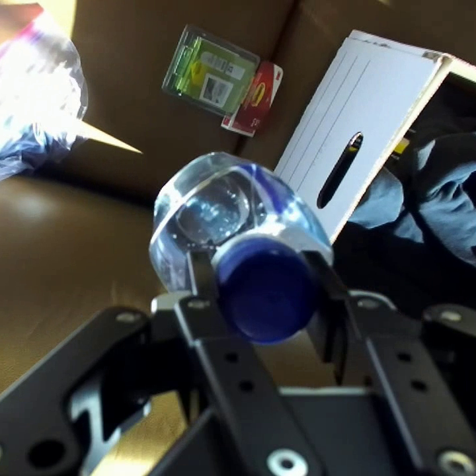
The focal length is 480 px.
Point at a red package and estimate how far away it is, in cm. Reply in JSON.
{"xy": [263, 92], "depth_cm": 74.7}
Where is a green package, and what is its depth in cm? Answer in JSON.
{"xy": [217, 69], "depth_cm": 71.2}
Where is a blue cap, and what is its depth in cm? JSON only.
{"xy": [266, 294], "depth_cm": 15.0}
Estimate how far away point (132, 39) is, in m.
0.682
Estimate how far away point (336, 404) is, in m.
0.094
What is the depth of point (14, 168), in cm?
68.2
